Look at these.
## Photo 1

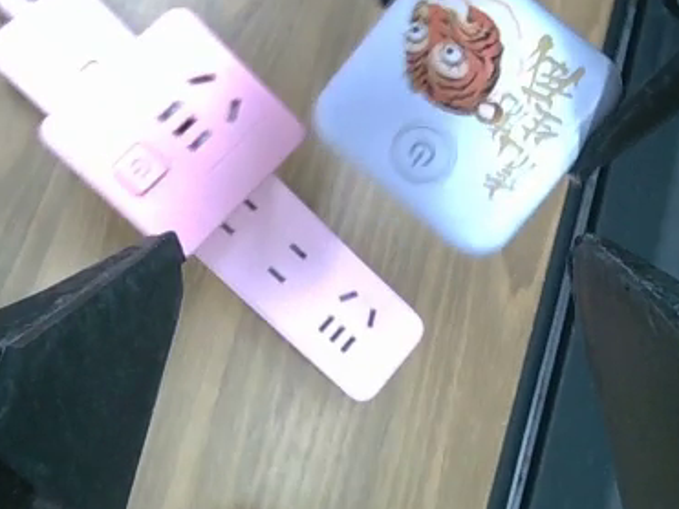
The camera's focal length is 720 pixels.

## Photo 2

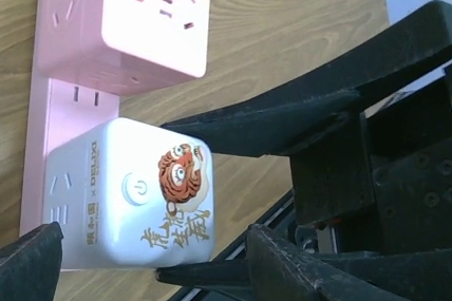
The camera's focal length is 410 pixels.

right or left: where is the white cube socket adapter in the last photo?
left
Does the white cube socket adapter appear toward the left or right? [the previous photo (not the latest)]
right
